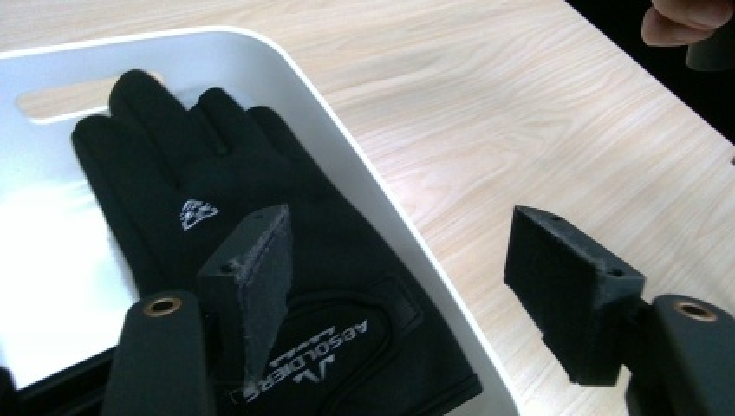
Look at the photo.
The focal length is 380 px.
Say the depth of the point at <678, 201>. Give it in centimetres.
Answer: ~39.6 centimetres
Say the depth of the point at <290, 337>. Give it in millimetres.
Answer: ~138 millimetres
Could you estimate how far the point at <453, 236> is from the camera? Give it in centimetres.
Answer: ~30.3 centimetres
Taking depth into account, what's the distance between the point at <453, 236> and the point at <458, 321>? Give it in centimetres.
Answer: ~14.0 centimetres
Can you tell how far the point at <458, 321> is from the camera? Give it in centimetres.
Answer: ~16.9 centimetres
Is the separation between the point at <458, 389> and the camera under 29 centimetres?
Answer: Yes
